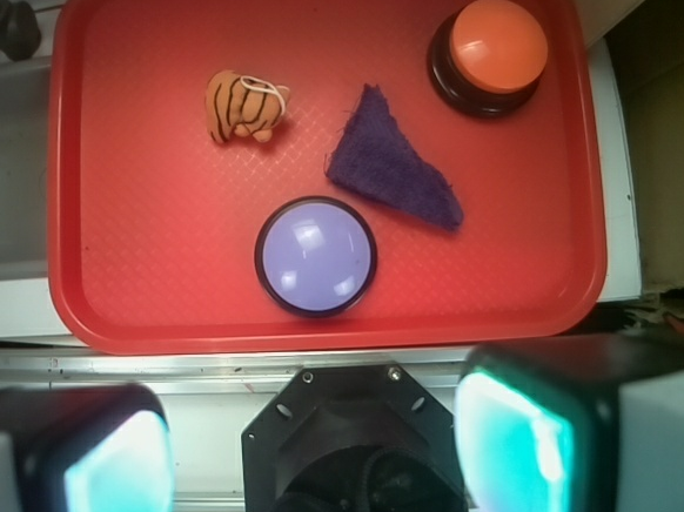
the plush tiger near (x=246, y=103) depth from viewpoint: 27.2cm
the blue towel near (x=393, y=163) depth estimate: 28.8cm
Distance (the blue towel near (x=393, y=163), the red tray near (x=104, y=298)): 24.2cm
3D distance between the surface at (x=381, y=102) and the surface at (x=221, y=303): 19.3cm
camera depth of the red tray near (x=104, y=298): 28.3cm
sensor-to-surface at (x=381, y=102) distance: 29.4cm
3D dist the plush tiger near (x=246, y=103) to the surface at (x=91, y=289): 18.4cm
